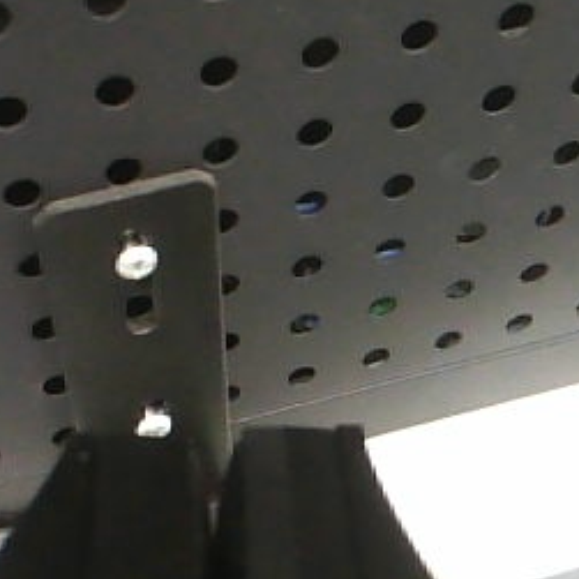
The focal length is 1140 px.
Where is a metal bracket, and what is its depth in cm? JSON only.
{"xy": [130, 257], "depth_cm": 18.4}
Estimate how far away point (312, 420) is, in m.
0.24
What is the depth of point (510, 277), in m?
0.22
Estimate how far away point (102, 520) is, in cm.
9.5
